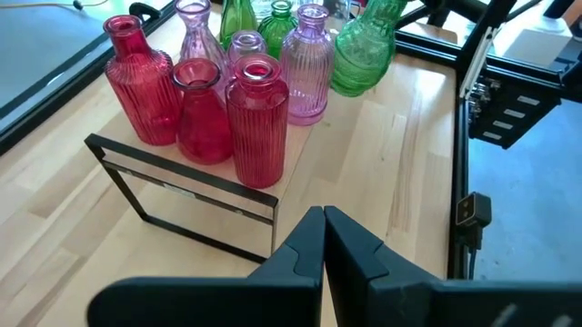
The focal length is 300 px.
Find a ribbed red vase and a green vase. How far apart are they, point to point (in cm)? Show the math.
Ribbed red vase: at (257, 91), depth ≈ 22.4 cm
Green vase: at (275, 26), depth ≈ 39.3 cm
Difference in the image plane ≈ 13.0 cm
Depth difference = 39.3 - 22.4 = 16.9 cm
Distance = √(difference in the image plane² + depth difference²) = √(13.0² + 16.9²) = 21.3 cm
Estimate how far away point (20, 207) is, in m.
0.425
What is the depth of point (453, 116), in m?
0.616
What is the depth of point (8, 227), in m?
0.407
